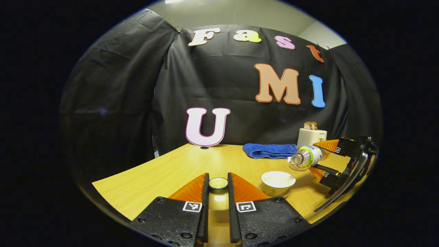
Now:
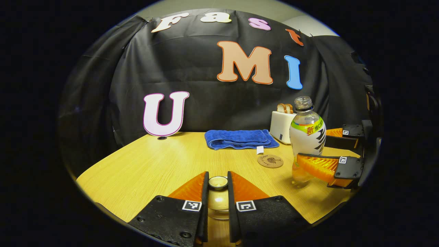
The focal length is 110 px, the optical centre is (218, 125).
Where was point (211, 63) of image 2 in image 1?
[250, 84]
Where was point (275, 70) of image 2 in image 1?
[302, 90]
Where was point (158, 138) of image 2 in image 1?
[200, 147]
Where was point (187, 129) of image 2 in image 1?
[227, 142]
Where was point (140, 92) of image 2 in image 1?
[183, 104]
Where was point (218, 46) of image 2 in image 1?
[255, 68]
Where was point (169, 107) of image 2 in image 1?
[211, 121]
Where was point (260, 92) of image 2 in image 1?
[290, 111]
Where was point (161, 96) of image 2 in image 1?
[204, 110]
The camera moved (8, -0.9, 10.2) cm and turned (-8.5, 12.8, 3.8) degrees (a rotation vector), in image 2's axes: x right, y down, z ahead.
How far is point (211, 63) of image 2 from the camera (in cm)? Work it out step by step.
Match in image 1: (250, 84)
Lens distortion: too large to triangulate
Depth ≈ 54.6 cm
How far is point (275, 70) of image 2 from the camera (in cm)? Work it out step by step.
Match in image 1: (302, 90)
Lens distortion: too large to triangulate
Depth ≈ 56.4 cm
